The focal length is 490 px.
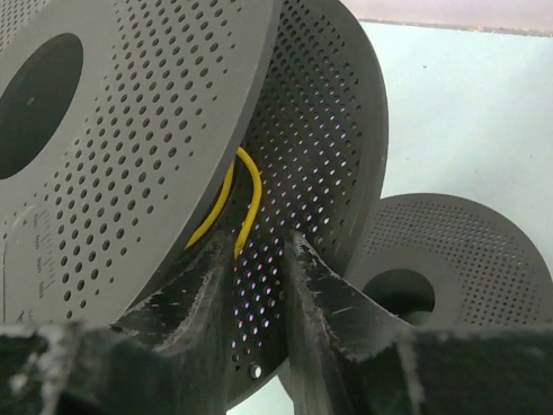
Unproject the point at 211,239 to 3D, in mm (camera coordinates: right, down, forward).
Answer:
(-18, 9, 135)

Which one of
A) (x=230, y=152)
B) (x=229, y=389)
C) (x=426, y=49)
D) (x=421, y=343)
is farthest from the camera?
(x=426, y=49)

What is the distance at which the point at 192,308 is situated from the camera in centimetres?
8.8

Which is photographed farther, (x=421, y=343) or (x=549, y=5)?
(x=549, y=5)

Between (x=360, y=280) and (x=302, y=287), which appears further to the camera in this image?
(x=360, y=280)

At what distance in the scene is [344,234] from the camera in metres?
0.131

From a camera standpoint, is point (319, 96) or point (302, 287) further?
point (319, 96)

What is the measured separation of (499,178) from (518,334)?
0.470 meters

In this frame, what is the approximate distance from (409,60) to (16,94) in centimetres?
57.7

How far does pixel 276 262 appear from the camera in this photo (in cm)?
13.9

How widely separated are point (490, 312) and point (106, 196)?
27.4cm

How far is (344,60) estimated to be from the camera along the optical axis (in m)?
0.154

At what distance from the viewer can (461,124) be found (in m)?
0.532

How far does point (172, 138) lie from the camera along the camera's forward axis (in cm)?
10.8

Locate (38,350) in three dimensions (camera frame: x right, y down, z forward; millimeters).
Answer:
(-17, 10, 34)

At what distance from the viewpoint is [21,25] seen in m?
0.188

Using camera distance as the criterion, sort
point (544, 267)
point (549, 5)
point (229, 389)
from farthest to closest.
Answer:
point (549, 5), point (544, 267), point (229, 389)

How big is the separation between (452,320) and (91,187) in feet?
0.882

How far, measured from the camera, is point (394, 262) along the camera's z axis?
1.214 ft

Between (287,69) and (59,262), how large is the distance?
0.099m

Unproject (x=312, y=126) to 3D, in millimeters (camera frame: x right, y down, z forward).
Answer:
(11, -25, 151)

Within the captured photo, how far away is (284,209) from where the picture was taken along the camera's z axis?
0.144m

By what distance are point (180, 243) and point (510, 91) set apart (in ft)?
1.738
